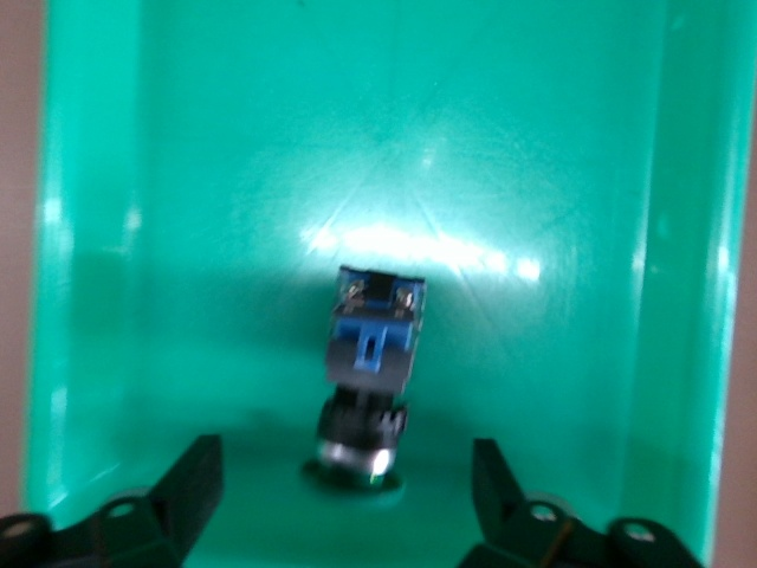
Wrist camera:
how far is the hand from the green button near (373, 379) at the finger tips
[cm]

3.1 cm

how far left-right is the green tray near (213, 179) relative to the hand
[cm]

5.8 cm to the left

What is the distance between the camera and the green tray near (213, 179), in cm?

18.9 cm

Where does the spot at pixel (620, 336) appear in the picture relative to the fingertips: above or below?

Above

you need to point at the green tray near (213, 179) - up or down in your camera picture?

Up

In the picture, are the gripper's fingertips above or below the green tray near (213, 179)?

Below

